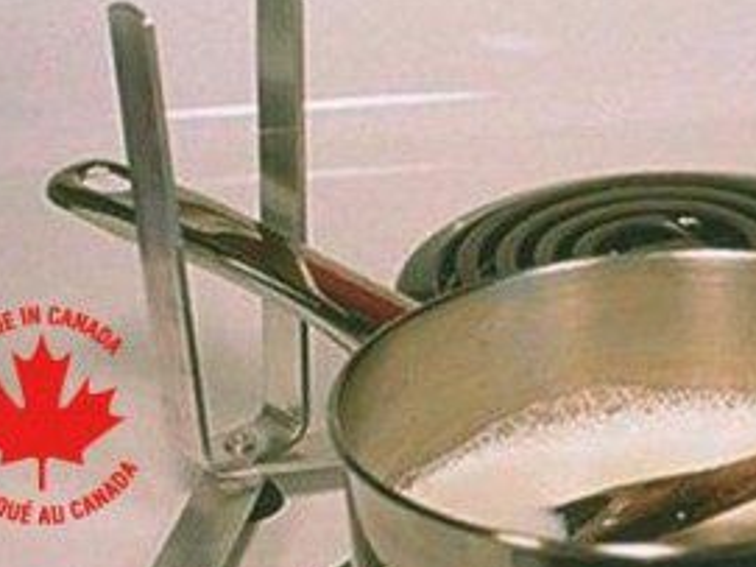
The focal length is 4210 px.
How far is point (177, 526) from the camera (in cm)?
124.0
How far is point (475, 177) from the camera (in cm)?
148.9
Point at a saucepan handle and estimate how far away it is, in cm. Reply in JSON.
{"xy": [238, 252], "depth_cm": 124.1}
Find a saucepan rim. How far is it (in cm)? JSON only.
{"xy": [662, 546], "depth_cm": 105.9}
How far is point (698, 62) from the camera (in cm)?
153.5
